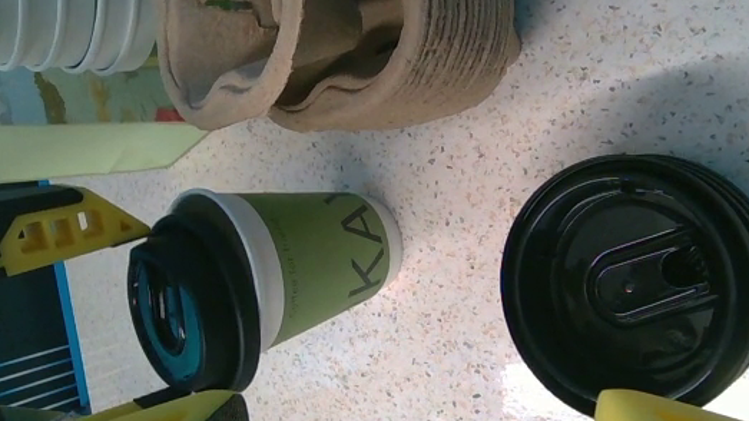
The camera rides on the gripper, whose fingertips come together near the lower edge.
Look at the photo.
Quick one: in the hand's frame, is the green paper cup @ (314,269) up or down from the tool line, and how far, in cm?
Go 7.2 cm down.
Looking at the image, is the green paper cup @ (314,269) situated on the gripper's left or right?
For the green paper cup @ (314,269), it's left.
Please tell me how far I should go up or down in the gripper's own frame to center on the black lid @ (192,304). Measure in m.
It's 0.064 m down.
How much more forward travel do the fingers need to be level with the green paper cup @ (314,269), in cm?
15.9 cm in the pointing direction.
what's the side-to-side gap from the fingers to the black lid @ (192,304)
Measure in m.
I'd say 0.091 m to the left.
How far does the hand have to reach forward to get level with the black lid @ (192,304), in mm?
About 120 mm.
